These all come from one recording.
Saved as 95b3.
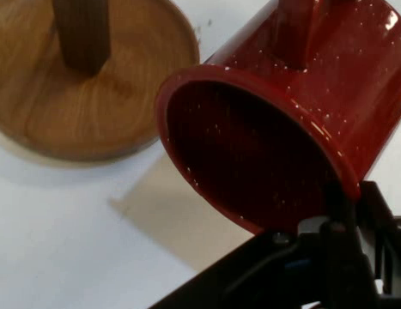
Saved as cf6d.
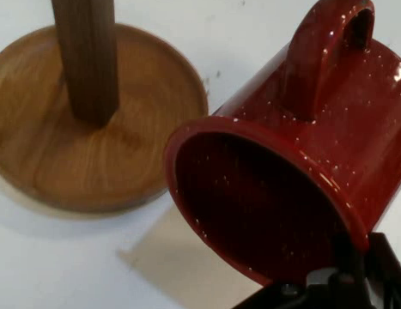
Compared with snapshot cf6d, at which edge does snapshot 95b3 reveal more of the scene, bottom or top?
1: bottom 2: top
1: bottom
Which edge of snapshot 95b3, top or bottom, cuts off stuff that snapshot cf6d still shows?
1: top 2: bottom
1: top
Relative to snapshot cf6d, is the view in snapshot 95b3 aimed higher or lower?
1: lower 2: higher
1: lower
